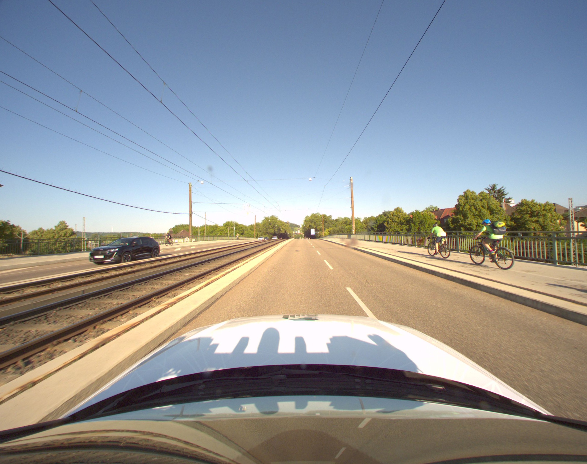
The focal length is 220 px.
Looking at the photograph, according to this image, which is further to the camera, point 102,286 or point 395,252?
point 395,252

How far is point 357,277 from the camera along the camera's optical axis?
23.6 ft

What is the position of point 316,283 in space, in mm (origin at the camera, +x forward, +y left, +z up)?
(6487, -562, -1536)

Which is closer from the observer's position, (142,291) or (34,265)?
(142,291)

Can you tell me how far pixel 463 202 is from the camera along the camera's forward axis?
195ft

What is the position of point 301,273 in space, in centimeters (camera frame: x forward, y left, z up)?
(795, -13, -153)

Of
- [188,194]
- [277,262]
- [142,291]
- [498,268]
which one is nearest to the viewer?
[142,291]

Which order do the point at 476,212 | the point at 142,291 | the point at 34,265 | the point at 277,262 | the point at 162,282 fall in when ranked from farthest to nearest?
the point at 476,212
the point at 34,265
the point at 277,262
the point at 162,282
the point at 142,291

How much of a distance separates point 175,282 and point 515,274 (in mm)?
10154

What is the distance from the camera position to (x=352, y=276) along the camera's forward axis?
24.4 ft

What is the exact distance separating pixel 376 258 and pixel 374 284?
21.1ft

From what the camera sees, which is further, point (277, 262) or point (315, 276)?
point (277, 262)

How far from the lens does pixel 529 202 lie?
53.0 meters

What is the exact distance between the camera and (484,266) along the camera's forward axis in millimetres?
7776

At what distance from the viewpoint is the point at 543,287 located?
16.5 ft

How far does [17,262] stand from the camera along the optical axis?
1308 cm

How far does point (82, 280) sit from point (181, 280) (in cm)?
350

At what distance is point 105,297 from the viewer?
17.2 feet

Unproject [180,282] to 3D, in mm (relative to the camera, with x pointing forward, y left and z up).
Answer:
(6087, 3256, -1427)

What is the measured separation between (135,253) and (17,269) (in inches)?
223

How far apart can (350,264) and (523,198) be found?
2797 inches

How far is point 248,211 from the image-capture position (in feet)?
135

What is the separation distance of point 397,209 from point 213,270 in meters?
81.2
